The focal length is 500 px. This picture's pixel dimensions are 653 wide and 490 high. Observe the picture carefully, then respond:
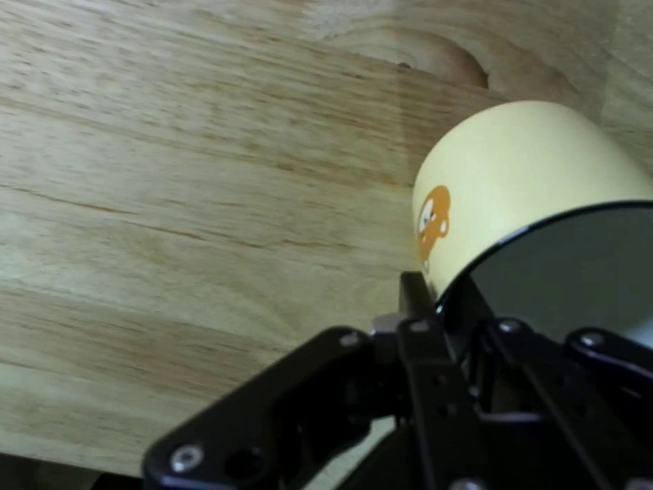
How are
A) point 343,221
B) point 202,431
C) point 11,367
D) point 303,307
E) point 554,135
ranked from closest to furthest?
point 202,431 < point 554,135 < point 343,221 < point 303,307 < point 11,367

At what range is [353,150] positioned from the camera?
22.9cm

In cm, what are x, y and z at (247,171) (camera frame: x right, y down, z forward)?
(-3.6, -3.4, 23.5)

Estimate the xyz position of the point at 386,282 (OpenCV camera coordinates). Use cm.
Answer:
(3.1, 1.9, 25.5)

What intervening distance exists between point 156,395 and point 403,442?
0.238 m

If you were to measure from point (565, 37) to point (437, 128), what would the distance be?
0.063 metres

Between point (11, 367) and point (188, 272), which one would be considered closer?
point (188, 272)

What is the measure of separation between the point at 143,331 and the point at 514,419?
226 millimetres

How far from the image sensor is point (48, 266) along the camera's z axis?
0.261 metres

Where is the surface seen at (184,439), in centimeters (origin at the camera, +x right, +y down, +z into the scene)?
(-2.5, 3.5, 8.9)

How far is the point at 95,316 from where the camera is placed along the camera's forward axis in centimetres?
27.3

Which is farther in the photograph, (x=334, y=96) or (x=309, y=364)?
(x=334, y=96)

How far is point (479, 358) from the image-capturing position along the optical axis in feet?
0.437

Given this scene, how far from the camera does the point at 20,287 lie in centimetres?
26.8

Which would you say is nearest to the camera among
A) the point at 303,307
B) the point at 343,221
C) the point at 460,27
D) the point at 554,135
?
the point at 554,135

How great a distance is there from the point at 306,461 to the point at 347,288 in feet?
0.505

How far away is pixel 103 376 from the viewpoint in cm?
28.9

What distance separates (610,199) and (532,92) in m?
0.095

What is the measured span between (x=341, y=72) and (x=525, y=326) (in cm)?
13.8

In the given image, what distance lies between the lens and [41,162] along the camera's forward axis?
0.239 m

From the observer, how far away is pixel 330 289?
0.848 ft

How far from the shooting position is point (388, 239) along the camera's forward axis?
0.805 feet

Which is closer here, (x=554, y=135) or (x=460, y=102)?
(x=554, y=135)
